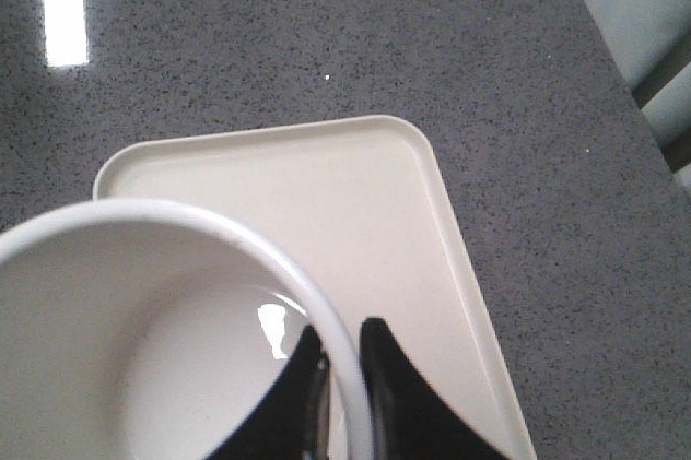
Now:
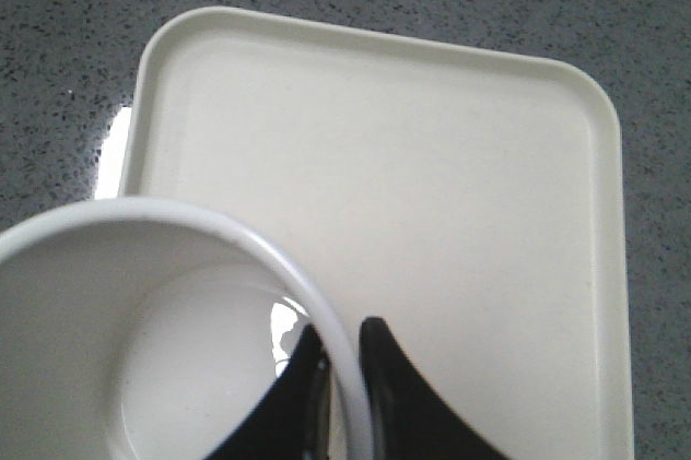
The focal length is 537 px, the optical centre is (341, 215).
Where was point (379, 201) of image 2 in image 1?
[285, 240]
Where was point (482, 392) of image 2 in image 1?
hidden
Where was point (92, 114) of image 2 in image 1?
hidden
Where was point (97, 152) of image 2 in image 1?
hidden
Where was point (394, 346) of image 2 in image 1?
on the gripper
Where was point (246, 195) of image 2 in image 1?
hidden
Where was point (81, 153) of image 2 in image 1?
hidden
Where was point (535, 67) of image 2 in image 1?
[364, 122]
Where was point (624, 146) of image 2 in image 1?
[443, 156]
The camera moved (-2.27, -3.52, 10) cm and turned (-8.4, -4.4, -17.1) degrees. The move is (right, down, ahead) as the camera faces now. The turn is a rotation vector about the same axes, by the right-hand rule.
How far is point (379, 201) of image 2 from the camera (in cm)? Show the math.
Match in image 1: (285, 240)
Lens distortion: small
Without the rotation = (285, 240) rotated by (8.4, 4.4, 17.1) degrees = (333, 151)
Disparity in y = 151 - 201 = -50 px
Pixels from centre = 151 - 215 = -64 px
Depth = (focal length × move down - pixels from centre × move ahead) / disparity = (537 × (-3.52) - (-64) × 10) / (-50) = (-1890.24 - (-640)) / (-50) = -1250.24 / (-50) = 25.0 cm
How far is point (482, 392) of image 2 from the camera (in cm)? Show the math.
Match in image 1: hidden, so can't triangulate
Depth by eye ≈ 23.4 cm
